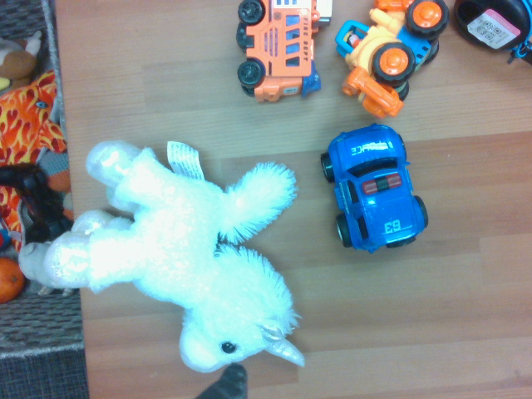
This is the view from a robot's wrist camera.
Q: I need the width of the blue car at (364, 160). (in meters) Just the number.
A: 0.06
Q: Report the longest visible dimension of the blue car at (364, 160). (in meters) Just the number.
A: 0.10
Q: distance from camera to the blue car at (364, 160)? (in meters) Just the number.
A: 0.39
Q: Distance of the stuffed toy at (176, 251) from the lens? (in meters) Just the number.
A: 0.36
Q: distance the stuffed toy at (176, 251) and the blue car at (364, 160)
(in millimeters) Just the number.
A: 160
